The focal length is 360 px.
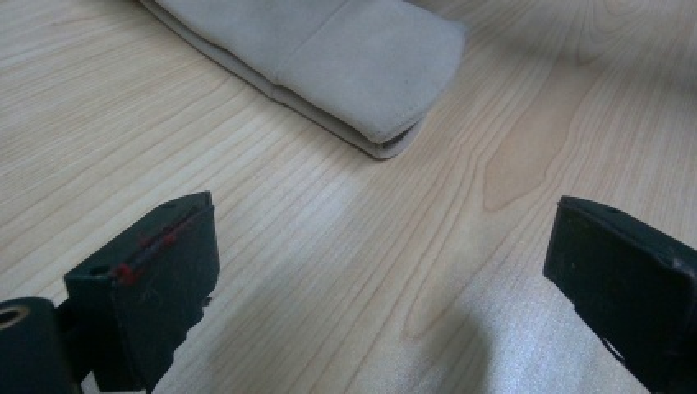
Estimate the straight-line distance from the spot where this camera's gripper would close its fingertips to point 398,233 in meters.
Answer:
0.016

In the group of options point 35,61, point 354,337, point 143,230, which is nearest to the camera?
point 143,230

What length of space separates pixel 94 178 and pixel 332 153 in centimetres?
8.9

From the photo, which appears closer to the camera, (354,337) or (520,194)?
(354,337)

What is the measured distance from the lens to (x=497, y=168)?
0.149 meters

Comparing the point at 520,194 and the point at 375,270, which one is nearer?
the point at 375,270

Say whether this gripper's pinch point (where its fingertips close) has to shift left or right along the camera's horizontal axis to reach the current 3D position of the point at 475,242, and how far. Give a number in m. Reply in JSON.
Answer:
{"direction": "right", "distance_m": 0.036}

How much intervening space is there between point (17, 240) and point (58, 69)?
0.304 ft

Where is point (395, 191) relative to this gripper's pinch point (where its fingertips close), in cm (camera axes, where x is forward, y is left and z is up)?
(2.4, -0.8, 1.0)

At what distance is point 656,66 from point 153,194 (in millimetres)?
270

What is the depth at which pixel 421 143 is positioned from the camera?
0.504ft

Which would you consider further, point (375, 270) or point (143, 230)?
point (375, 270)

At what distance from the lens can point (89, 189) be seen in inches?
4.99

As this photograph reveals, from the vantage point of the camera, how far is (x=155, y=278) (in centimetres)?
6.3

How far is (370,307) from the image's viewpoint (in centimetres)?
11.0

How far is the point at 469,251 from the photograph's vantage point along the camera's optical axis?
12.4 cm

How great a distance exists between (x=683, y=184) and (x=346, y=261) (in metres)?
0.150

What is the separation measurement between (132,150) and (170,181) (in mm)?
24

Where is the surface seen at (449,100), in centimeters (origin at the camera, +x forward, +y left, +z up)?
(17.2, -4.9, 4.7)

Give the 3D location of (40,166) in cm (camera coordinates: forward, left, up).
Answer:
(13.1, 11.4, 1.1)

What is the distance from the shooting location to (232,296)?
10.9 centimetres

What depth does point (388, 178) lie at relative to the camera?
0.462 feet

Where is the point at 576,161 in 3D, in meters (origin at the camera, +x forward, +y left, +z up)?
(0.154, -0.099, 0.016)

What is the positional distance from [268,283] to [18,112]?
131 mm

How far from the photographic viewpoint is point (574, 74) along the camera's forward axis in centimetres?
19.4

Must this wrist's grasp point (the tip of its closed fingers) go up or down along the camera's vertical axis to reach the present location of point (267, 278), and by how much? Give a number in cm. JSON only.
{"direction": "down", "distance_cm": 1.8}

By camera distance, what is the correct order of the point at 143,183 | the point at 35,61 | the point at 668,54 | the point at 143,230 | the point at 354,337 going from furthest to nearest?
the point at 668,54 → the point at 35,61 → the point at 143,183 → the point at 354,337 → the point at 143,230
